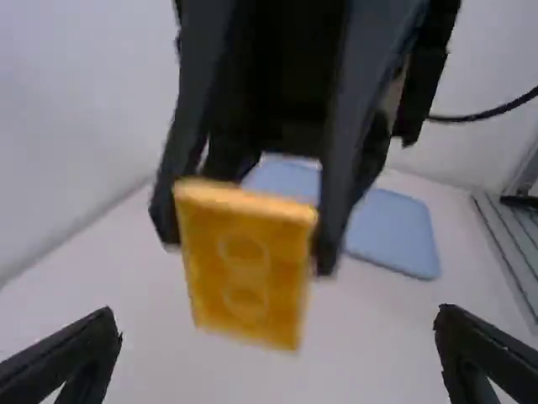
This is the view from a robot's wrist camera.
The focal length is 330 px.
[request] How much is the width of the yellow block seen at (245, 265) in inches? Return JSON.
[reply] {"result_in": 1.2}
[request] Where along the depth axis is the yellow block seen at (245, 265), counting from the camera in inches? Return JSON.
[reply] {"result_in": 3.0}
